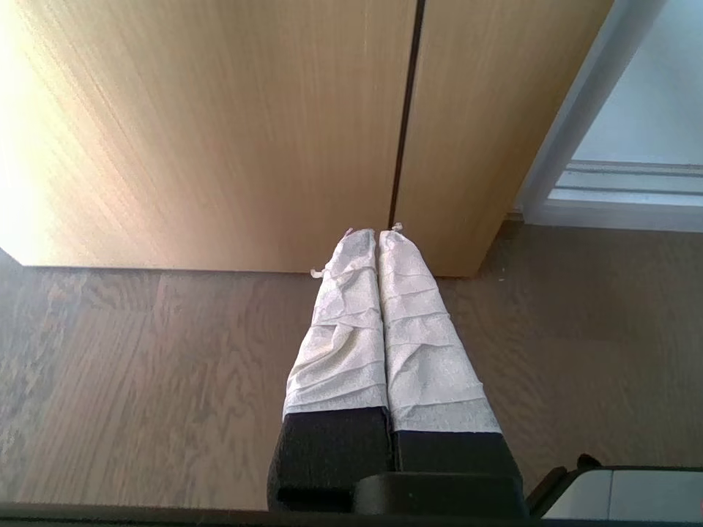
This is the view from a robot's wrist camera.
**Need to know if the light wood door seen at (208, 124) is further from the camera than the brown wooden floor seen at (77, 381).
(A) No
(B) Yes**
A

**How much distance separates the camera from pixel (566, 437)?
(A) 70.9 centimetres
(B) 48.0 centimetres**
A

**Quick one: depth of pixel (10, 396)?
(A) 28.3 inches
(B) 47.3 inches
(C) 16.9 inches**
A

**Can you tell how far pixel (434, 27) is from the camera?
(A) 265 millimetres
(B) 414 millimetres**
B

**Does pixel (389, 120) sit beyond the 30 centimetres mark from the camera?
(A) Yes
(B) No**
A

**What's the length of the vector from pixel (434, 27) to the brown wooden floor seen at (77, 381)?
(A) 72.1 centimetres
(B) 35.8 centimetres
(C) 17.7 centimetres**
A

